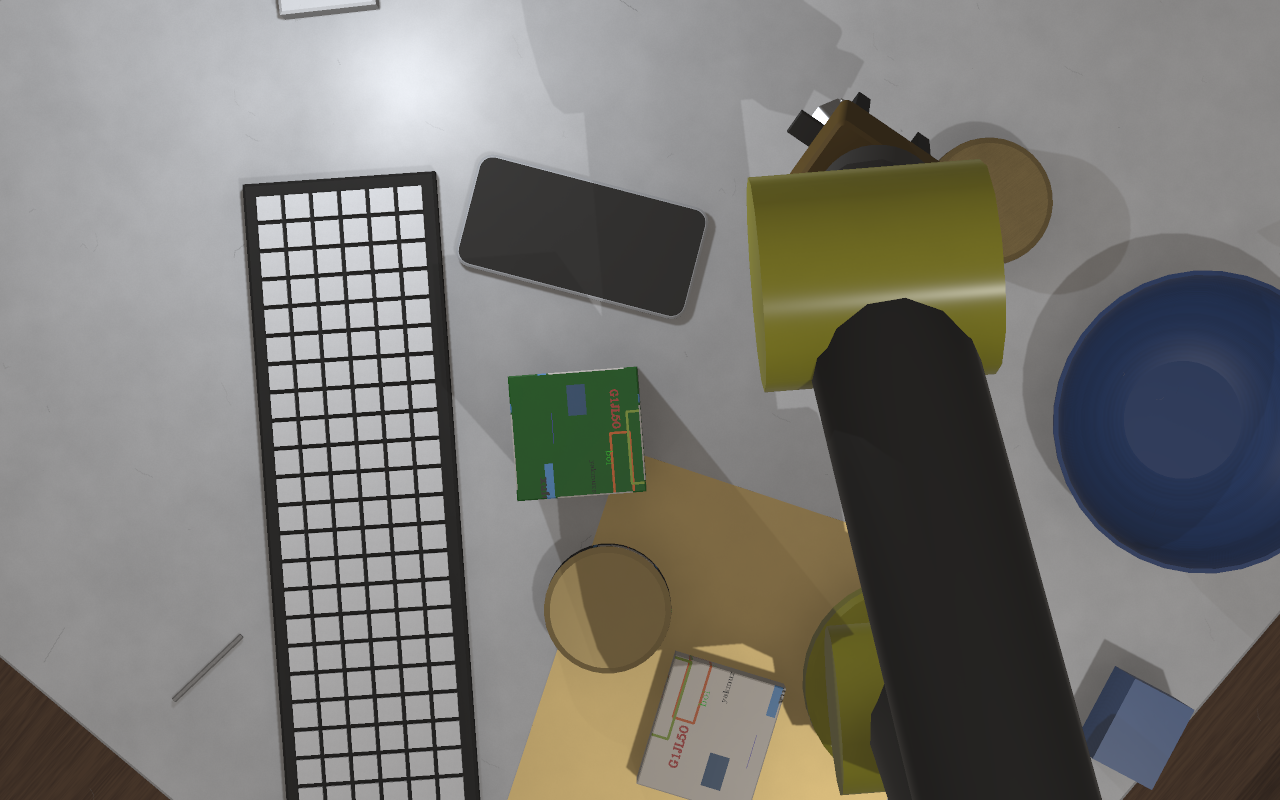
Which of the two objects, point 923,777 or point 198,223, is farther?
point 198,223

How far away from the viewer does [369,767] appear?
159.3 cm

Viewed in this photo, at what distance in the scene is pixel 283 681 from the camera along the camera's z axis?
5.235ft

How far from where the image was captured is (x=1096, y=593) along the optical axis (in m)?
1.61

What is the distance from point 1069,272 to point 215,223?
0.58 metres

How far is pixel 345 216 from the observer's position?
1591 mm

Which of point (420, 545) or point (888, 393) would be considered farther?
point (420, 545)

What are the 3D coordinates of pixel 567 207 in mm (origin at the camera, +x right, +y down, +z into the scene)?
(-49, -130, 1597)

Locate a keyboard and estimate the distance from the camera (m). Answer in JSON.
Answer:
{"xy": [361, 488], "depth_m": 1.594}

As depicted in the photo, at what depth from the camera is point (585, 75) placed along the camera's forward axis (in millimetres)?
1604

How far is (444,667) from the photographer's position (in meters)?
1.59

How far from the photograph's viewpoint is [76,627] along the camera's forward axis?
160.9 centimetres

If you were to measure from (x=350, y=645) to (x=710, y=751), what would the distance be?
25.2 centimetres

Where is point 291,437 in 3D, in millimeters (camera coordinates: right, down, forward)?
(-234, 25, 1590)

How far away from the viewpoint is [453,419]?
1604mm

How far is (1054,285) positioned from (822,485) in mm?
208

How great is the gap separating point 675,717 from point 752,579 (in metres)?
0.11

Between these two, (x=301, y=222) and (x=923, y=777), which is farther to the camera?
(x=301, y=222)
